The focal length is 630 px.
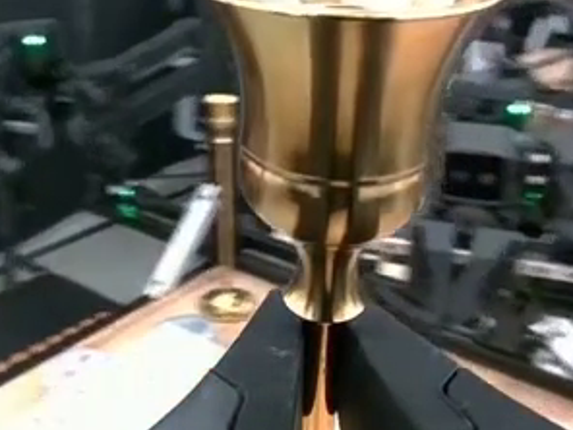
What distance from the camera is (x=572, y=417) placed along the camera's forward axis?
1.919ft

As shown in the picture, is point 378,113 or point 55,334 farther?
point 55,334

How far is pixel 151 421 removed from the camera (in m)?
0.554

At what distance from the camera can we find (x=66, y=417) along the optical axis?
1.808ft

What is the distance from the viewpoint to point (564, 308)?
17.32 inches

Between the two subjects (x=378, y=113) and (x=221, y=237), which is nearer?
(x=378, y=113)

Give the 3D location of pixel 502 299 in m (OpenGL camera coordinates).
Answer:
(0.149, -0.058, -0.438)

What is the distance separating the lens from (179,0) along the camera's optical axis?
2.819 m

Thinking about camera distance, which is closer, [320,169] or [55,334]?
[320,169]

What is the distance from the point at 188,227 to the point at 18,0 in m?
1.891

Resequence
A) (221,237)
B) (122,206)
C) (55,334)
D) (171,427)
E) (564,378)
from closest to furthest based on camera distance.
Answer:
(171,427) → (564,378) → (221,237) → (122,206) → (55,334)

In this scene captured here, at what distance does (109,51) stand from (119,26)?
114 mm

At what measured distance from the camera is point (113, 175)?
3.002 feet

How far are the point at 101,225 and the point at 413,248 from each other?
8.677 feet

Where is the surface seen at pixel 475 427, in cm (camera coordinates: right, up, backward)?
(1.9, -2.1, -6.2)

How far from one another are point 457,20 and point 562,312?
426 mm

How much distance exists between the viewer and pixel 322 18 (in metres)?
0.063

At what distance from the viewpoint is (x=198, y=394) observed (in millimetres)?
68

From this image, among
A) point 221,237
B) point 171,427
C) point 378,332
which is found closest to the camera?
point 171,427

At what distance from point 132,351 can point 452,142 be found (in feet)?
1.280

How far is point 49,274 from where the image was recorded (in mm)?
2497

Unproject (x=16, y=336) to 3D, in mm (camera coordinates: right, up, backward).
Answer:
(-917, -411, -2093)

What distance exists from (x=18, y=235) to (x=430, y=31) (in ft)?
9.098
